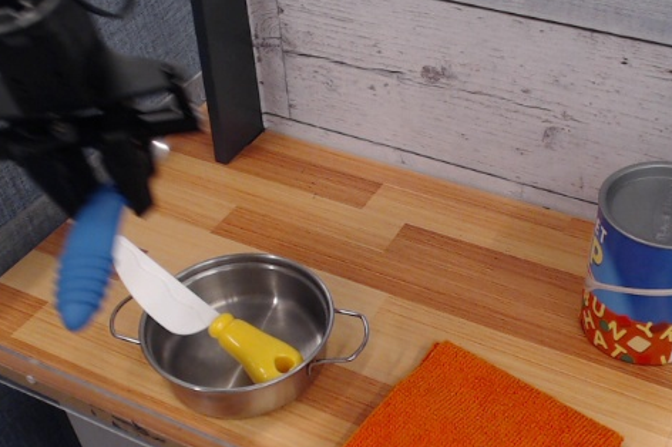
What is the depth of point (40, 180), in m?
0.366
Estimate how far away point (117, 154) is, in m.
0.359
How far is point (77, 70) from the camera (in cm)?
32.9
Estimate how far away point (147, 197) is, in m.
0.383
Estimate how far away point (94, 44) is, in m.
0.355
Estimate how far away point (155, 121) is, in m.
0.359
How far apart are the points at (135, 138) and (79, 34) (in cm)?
4.4
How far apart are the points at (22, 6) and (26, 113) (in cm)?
5.0
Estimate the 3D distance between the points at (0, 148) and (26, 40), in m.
0.065
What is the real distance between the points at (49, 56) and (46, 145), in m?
0.048
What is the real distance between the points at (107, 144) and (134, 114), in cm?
1.7
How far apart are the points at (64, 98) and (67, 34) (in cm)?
2.5
